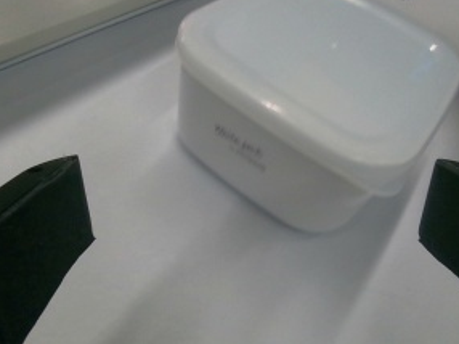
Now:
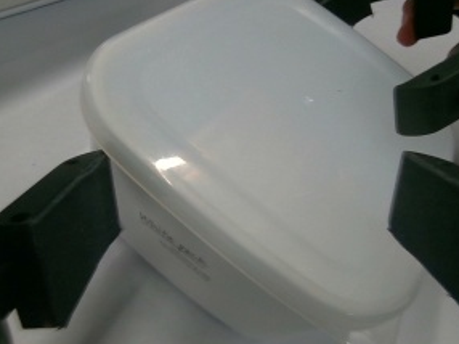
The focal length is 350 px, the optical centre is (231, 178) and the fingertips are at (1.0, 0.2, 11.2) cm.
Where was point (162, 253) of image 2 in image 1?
[229, 157]
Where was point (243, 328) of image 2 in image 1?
[298, 220]
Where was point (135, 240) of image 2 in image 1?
[208, 154]
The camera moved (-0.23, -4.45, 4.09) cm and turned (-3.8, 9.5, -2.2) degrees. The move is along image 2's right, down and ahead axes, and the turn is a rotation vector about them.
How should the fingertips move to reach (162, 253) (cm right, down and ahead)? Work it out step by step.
In image 1: (229, 157)
Lens distortion: small
Corrected for the turn = (229, 157) rotated by (3.8, -9.5, 2.2) degrees = (171, 132)
Parallax in y = 132 - 253 = -121 px
Pixels from centre = 132 - 178 = -46 px
Depth = (focal length * move down - pixels from centre * move ahead) / parallax = (350 * (-4.45) - (-46) * 4.09) / (-121) = (-1557.5 - (-188.14)) / (-121) = -1369.36 / (-121) = 11.3 cm
Right of the camera = (x - centre x) * depth / focal length = (162 - 231) * 11.3 / 350 = -2.2 cm
Down from the camera = (y - centre y) * depth / focal length = (253 - 178) * 11.3 / 350 = 2.4 cm
Offset = (right, down, depth) - fingertips = (-2.2, 2.4, 11.3) - (1.0, 0.2, 11.2) = (-3.2, 2.2, 0.1) cm
Would the fingertips close on that exact spot? no
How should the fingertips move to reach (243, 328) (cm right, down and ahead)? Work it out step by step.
In image 1: (298, 220)
Lens distortion: small
Corrected for the turn = (298, 220) rotated by (3.8, -9.5, 2.2) degrees = (238, 197)
Parallax in y = 197 - 328 = -131 px
Pixels from centre = 197 - 178 = 19 px
Depth = (focal length * move down - pixels from centre * move ahead) / parallax = (350 * (-4.45) - 19 * 4.09) / (-131) = (-1557.5 - 77.71) / (-131) = -1635.21 / (-131) = 12.5 cm
Right of the camera = (x - centre x) * depth / focal length = (243 - 231) * 12.5 / 350 = 0.4 cm
Down from the camera = (y - centre y) * depth / focal length = (328 - 178) * 12.5 / 350 = 5.4 cm
Offset = (right, down, depth) - fingertips = (0.4, 5.4, 12.5) - (1.0, 0.2, 11.2) = (-0.6, 5.2, 1.3) cm
Would the fingertips close on that exact spot? no
